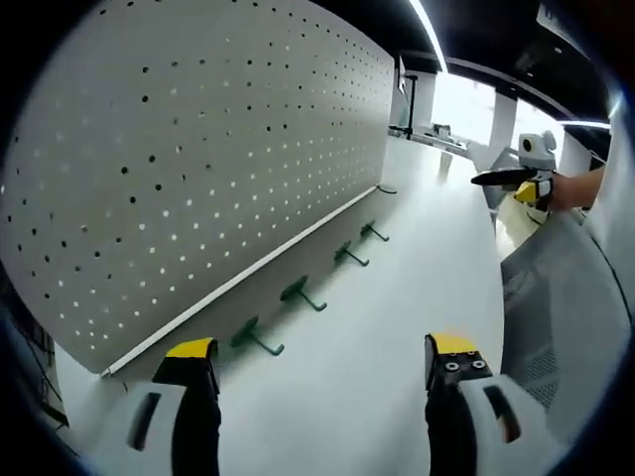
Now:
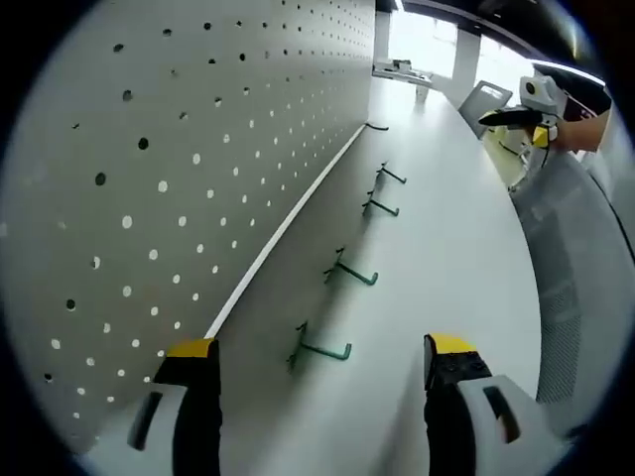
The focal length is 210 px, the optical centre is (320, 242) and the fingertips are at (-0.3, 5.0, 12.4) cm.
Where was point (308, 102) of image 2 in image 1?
[314, 153]
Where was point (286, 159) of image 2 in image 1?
[278, 205]
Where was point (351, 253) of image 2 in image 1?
[312, 285]
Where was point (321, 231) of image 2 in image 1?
[289, 270]
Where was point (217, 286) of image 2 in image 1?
[191, 288]
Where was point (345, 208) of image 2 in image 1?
[319, 256]
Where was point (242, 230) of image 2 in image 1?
[217, 257]
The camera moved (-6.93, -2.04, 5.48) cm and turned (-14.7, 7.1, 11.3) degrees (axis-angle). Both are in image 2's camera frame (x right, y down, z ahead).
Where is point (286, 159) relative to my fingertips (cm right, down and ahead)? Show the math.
Same point in image 1: (278, 205)
Lens distortion: small
With the camera's turn undone = (278, 205) rotated by (14.7, -7.1, -11.3) degrees = (233, 156)
Parallax in x = 233 - 286 = -53 px
Pixels from centre = 233 - 320 = -87 px
Depth = (focal length * move right - pixels from centre * move ahead) / parallax = (210 * (-6.93) - (-87) * 5.48) / (-53) = (-1455.3 - (-476.76)) / (-53) = -978.54 / (-53) = 18.5 cm
Right of the camera: about -3.2 cm
Down from the camera: about -7.8 cm
From the fingertips = (right, down, depth) - fingertips = (-3.2, -7.8, 18.5) - (-0.3, 5.0, 12.4) = (-2.9, -12.8, 6.1) cm
Would the fingertips close on that exact spot? no
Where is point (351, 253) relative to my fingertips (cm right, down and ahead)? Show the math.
Same point in image 1: (312, 285)
Lens distortion: small
With the camera's turn undone = (312, 285) rotated by (14.7, -7.1, -11.3) degrees = (289, 234)
Parallax in x = 289 - 351 = -62 px
Pixels from centre = 289 - 320 = -31 px
Depth = (focal length * move right - pixels from centre * move ahead) / parallax = (210 * (-6.93) - (-31) * 5.48) / (-62) = (-1455.3 - (-169.88)) / (-62) = -1285.42 / (-62) = 20.7 cm
Right of the camera = (x - centre x) * depth / focal length = (351 - 320) * 20.7 / 210 = 3.1 cm
Down from the camera = (y - centre y) * depth / focal length = (253 - 242) * 20.7 / 210 = 1.1 cm
From the fingertips = (right, down, depth) - fingertips = (3.1, 1.1, 20.7) - (-0.3, 5.0, 12.4) = (3.4, -3.9, 8.3) cm
Would the fingertips close on that exact spot? no
